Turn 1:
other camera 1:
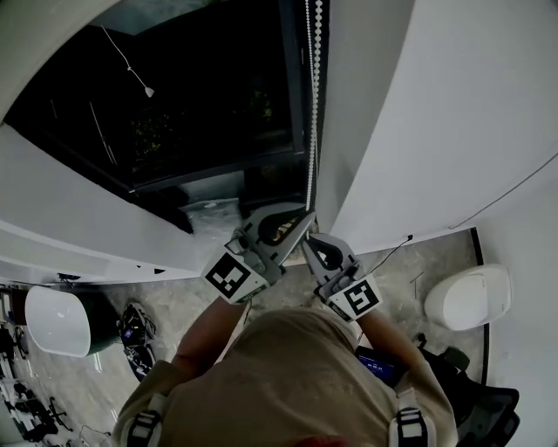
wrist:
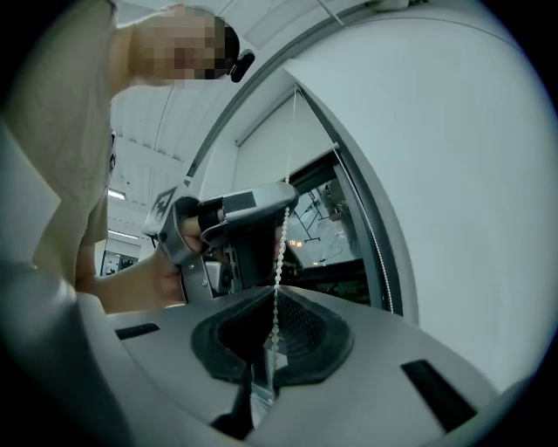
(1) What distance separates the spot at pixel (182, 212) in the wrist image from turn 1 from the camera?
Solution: ~13.5 centimetres
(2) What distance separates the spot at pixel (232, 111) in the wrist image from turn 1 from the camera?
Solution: ~106.5 centimetres
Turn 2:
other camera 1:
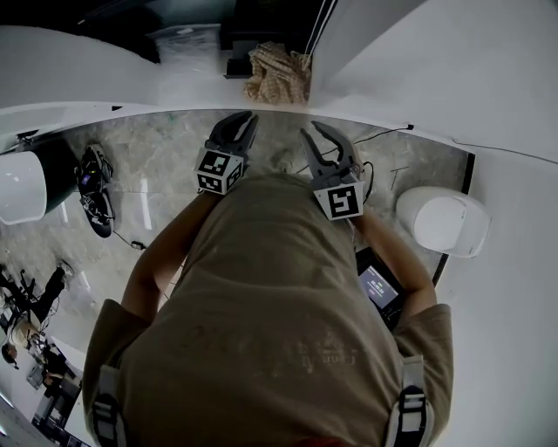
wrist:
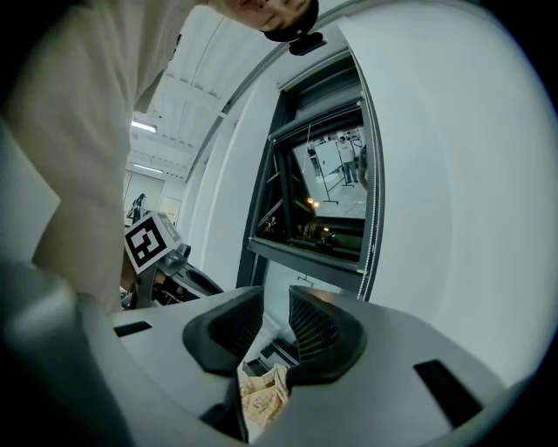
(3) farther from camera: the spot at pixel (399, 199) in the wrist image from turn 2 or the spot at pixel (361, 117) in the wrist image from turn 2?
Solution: the spot at pixel (361, 117) in the wrist image from turn 2
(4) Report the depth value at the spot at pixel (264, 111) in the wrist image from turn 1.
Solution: ~92.1 centimetres
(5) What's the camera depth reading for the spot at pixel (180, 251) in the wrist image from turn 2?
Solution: ~20.5 centimetres
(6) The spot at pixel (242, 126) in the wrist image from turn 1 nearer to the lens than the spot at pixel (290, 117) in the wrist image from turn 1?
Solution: no
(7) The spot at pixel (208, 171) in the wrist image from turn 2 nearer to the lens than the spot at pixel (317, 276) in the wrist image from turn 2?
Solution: no
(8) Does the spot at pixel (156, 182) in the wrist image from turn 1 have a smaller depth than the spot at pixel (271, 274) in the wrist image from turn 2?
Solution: no
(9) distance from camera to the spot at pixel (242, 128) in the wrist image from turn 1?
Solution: ~105.6 centimetres
